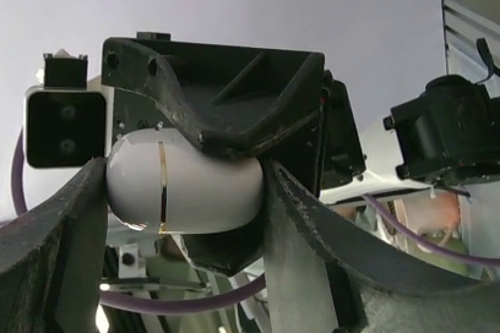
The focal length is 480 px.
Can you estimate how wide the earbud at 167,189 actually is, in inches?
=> 1.0 inches.
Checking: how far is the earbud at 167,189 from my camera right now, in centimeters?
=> 12.2 centimeters.
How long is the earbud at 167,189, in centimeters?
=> 4.1 centimeters.
